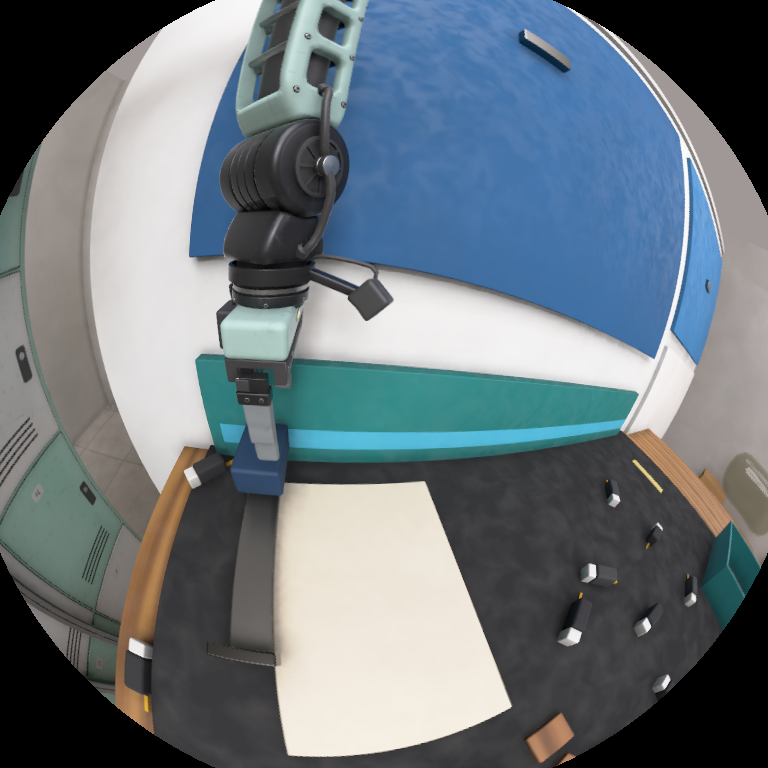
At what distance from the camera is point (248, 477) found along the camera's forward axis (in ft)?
0.813

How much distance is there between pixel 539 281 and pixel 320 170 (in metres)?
0.324

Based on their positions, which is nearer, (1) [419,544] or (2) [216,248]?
(2) [216,248]

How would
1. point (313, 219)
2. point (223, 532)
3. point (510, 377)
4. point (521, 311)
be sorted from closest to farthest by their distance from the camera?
point (313, 219)
point (223, 532)
point (521, 311)
point (510, 377)

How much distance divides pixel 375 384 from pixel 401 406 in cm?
5.4

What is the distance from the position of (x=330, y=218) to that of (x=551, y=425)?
0.555 meters

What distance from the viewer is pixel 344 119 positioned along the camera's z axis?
0.162 meters

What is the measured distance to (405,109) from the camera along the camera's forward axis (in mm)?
162

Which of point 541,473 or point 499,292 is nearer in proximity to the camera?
point 499,292

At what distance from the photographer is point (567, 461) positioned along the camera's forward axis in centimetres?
46.8

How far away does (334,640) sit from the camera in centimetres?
15.3

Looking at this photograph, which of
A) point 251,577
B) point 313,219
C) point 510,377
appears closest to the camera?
point 313,219

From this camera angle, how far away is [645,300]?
1.165 ft

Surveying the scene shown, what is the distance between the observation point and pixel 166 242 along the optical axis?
197 millimetres

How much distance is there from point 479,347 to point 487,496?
243mm

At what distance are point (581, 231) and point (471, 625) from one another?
1.841 feet

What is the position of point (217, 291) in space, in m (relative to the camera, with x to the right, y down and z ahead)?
(-0.204, -0.113, 0.249)

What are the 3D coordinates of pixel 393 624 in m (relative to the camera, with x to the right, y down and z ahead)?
(0.010, 0.249, 0.178)

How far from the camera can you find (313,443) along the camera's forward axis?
0.363 metres

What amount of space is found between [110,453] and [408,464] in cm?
181.9

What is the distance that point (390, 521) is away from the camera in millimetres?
302

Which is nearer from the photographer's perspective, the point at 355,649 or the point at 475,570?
the point at 355,649

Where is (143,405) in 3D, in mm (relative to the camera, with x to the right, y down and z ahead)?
(-409, 37, 291)
